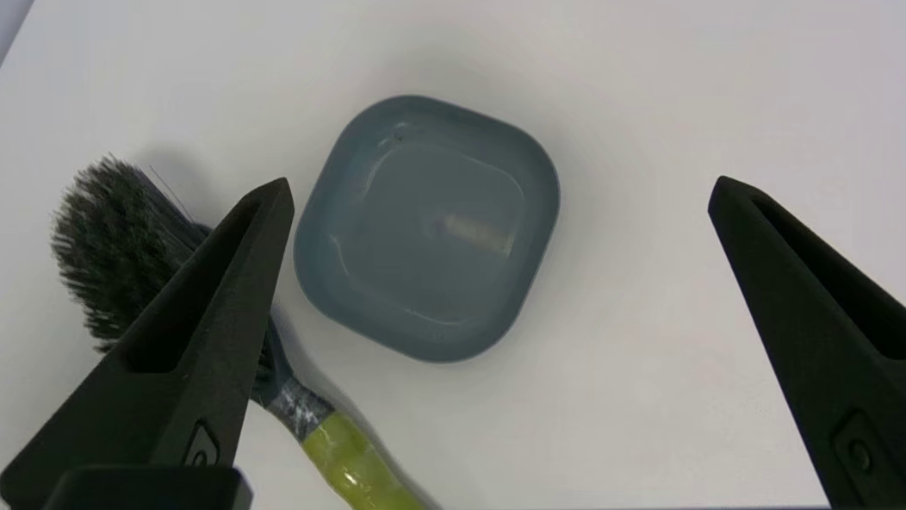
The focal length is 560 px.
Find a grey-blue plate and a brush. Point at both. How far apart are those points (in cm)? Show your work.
Grey-blue plate: pixel (430, 214), depth ≈ 32.3 cm
Brush: pixel (124, 241), depth ≈ 28.2 cm
Difference across the image ≈ 15.4 cm
Depth difference = 32.3 - 28.2 = 4.1 cm
Total distance = √(difference across the image² + depth difference²) = √(15.4² + 4.1²) = 15.9 cm
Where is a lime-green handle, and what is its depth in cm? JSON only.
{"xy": [345, 457], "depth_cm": 28.0}
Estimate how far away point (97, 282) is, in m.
0.28
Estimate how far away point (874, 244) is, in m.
0.28
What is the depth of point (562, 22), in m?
0.34
